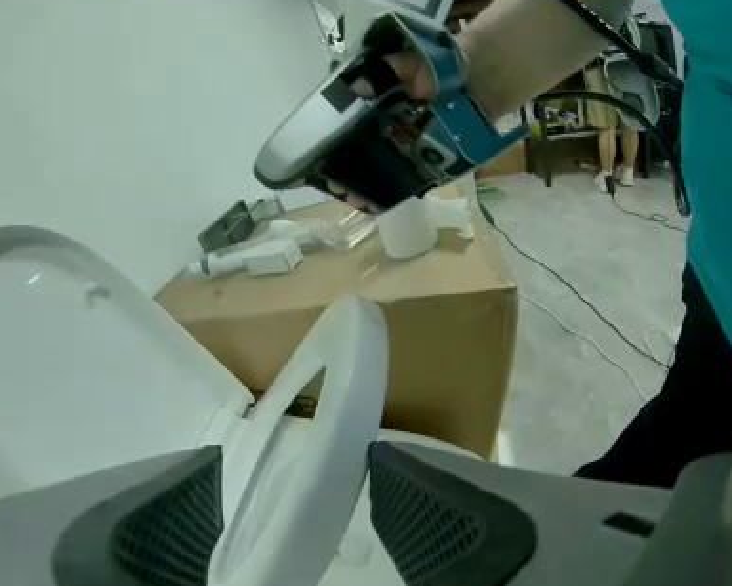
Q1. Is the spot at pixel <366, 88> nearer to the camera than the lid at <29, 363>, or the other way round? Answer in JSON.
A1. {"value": "spot at pixel <366, 88>"}

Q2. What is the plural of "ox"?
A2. Oxen.

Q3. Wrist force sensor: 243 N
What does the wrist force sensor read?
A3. The wrist force sensor reads 243 N.

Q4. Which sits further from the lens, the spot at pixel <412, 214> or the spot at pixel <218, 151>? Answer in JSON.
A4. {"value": "spot at pixel <218, 151>"}

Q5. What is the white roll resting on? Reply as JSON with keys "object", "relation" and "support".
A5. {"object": "white roll", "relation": "on", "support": "cardboard box"}

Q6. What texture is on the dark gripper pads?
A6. A raised grid pattern.

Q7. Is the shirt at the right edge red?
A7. No, it's teal.

